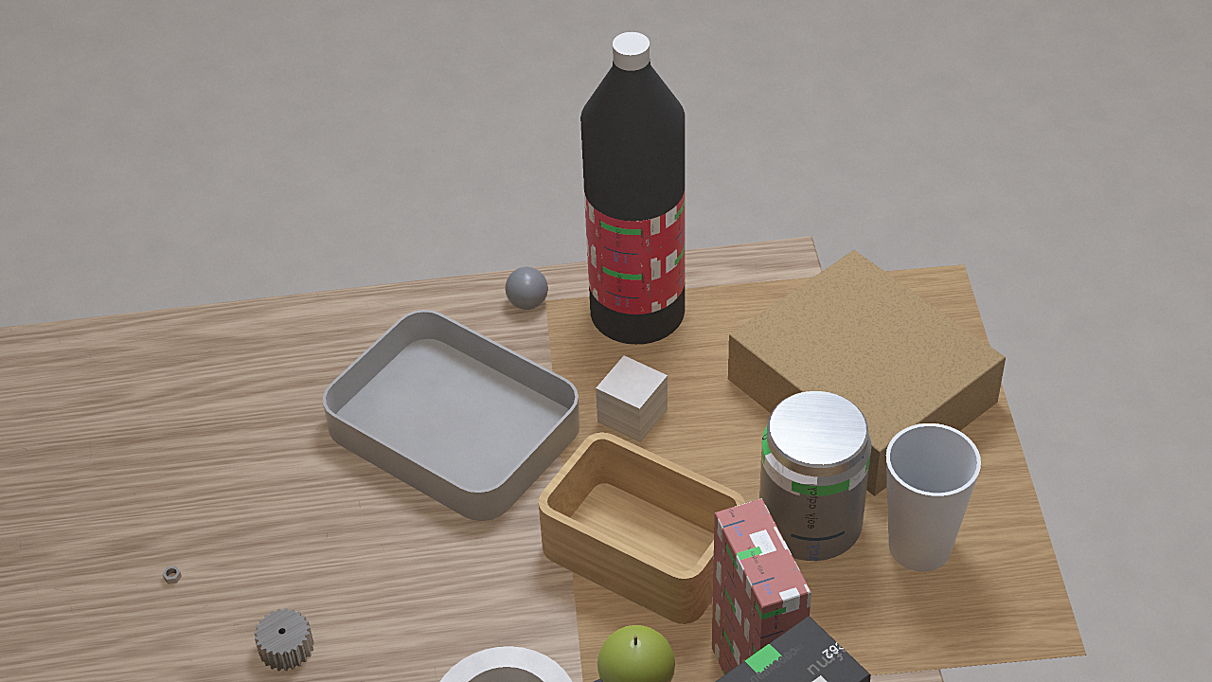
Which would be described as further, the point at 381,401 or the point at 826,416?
the point at 381,401

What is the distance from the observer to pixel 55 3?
3.312m

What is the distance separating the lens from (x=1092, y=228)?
2.859 metres

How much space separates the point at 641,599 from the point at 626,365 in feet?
0.741

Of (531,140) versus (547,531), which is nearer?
(547,531)

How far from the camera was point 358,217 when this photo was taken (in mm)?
2922

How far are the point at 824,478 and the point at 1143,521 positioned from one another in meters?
1.129

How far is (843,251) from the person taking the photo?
284.1 cm

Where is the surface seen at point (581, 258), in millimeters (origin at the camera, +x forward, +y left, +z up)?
(2848, 36, 123)

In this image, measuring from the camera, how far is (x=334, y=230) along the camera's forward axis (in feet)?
9.526

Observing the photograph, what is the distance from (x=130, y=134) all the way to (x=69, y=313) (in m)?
0.397

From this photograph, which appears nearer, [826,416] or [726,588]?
[726,588]

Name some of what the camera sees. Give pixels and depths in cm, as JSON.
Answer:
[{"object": "ball", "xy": [526, 288], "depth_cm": 175.2}, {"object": "gear", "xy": [284, 639], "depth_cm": 151.0}]

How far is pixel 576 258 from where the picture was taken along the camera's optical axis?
2.848 metres

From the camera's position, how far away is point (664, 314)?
172.9cm

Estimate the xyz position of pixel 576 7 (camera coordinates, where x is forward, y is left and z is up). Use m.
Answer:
(3.263, 0.051, 0.569)

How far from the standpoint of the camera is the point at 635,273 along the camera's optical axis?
1679mm

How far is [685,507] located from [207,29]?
193.4cm
